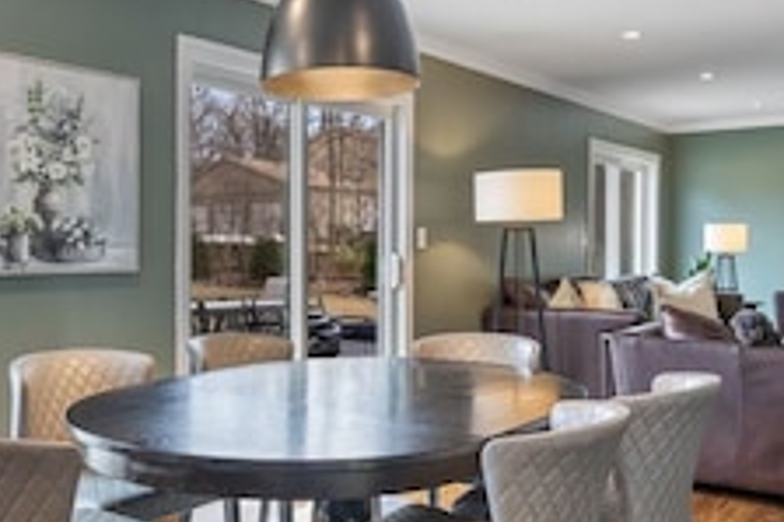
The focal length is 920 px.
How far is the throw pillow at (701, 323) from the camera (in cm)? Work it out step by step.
Endpoints: (659, 318), (734, 335)
Real size ≈ 36.4 cm
Size in pixels = sqrt((734 - 659)^2 + (335 - 318)^2) = 77 px
Distance from the camera = focal length * real size / size in pixels = 920 * 36.4 / 77 = 434.9 cm
